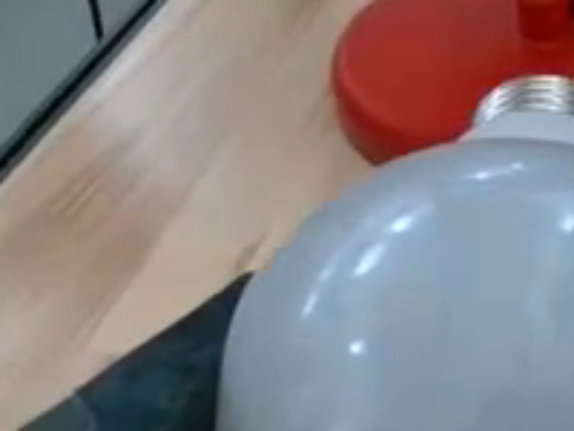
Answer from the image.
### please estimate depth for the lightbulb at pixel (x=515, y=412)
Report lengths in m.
The depth is 0.072 metres.

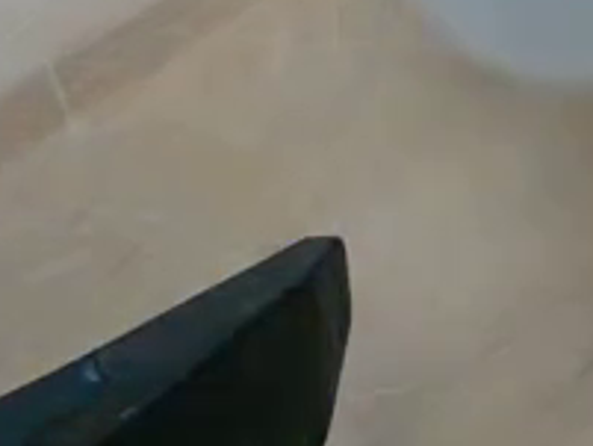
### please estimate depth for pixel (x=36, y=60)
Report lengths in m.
The depth is 0.180 metres.

